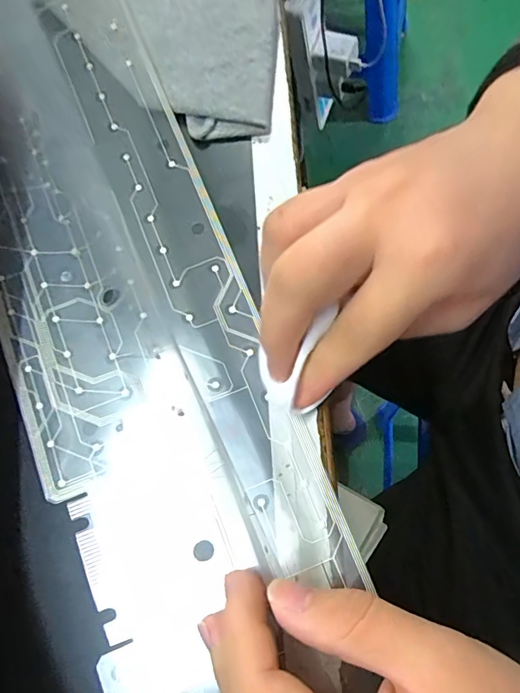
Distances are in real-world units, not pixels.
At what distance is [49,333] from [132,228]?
0.208 feet

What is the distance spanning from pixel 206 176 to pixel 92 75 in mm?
83

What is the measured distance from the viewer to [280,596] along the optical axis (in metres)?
0.127

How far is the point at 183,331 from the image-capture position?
0.222 metres

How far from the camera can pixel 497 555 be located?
0.992 ft

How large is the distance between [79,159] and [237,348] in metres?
0.127

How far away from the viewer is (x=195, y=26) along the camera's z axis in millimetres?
296

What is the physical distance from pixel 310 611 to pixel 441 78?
183.5cm

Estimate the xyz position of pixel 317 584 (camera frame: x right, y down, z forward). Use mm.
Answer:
(23, 97, 161)

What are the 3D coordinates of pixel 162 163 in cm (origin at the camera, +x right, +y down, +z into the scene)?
(-4.2, -8.1, 26.4)

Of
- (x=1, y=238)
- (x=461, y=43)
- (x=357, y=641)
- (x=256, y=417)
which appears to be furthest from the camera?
(x=461, y=43)

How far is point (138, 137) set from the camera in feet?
0.893

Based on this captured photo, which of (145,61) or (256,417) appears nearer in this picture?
(256,417)

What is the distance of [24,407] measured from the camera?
21.9 centimetres

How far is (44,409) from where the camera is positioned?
21.7cm

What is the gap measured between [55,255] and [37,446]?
9.3 centimetres

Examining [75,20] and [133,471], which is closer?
[133,471]

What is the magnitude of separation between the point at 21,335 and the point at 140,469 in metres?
0.086

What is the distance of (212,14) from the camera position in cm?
29.8

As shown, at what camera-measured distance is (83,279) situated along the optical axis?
241mm

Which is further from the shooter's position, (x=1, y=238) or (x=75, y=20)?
(x=75, y=20)

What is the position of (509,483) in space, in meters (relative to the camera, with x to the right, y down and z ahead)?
(0.211, 0.117, 0.329)

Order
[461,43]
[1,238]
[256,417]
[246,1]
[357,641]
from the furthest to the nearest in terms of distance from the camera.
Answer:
[461,43], [246,1], [1,238], [256,417], [357,641]
